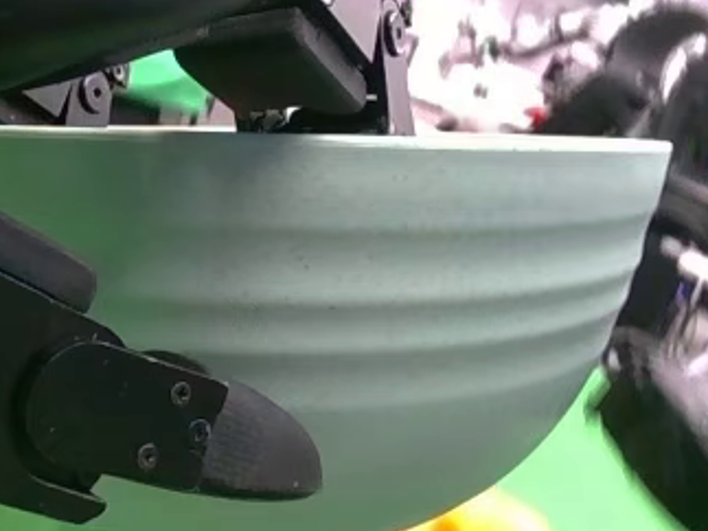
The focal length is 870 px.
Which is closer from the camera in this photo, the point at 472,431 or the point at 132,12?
the point at 132,12

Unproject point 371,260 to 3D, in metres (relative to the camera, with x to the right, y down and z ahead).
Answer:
(0.003, -0.001, 0.161)

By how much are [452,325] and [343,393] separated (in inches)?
1.00

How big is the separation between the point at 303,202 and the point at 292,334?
2.6 cm

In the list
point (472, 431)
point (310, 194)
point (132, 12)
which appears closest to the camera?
point (132, 12)

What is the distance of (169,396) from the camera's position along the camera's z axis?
12.5 centimetres

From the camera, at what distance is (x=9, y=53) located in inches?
3.25

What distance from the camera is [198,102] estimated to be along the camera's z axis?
3.592 feet

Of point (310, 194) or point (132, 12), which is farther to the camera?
point (310, 194)

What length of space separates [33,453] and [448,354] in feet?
0.29

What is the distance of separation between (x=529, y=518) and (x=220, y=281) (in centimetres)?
27.3

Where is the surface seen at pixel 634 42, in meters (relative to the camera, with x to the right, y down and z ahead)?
(0.634, -0.506, 1.995)

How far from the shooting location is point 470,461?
0.625 feet

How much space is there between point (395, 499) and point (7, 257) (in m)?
0.11

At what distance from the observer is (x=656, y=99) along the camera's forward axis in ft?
6.84

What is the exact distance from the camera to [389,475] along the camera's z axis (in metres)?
0.19

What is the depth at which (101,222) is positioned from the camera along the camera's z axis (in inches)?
5.96

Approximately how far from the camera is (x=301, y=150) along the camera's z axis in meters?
0.15

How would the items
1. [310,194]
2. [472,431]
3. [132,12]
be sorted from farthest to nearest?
[472,431] → [310,194] → [132,12]

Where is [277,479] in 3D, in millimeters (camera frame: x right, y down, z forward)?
(-13, 36, 147)

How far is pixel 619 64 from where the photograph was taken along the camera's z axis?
2.00 meters
